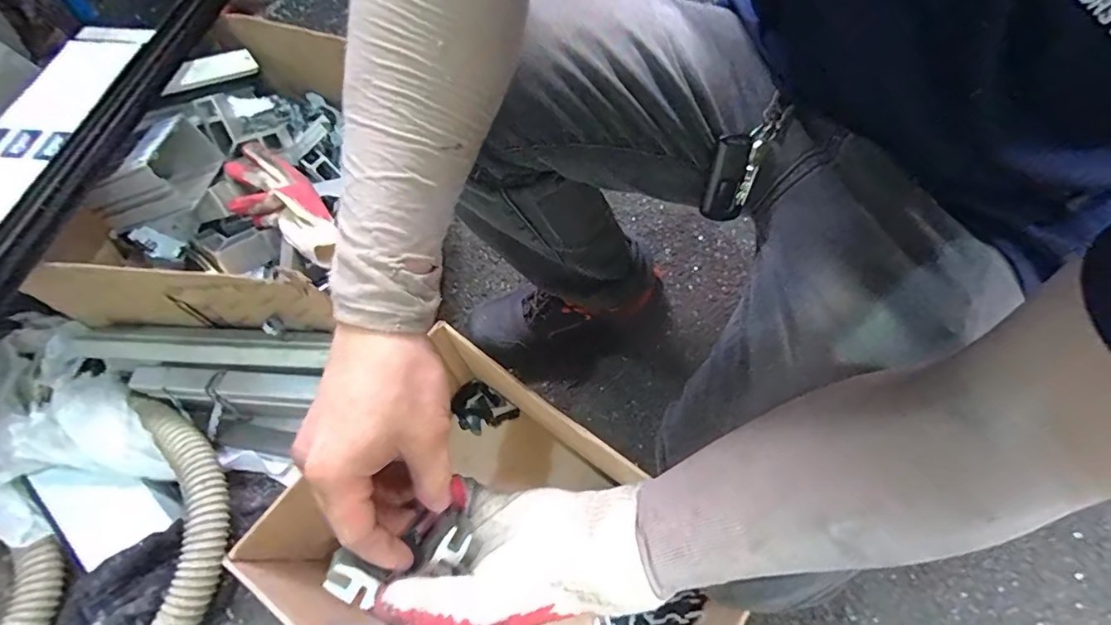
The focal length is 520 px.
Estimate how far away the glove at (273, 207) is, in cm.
71.8
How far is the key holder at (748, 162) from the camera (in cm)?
41.8
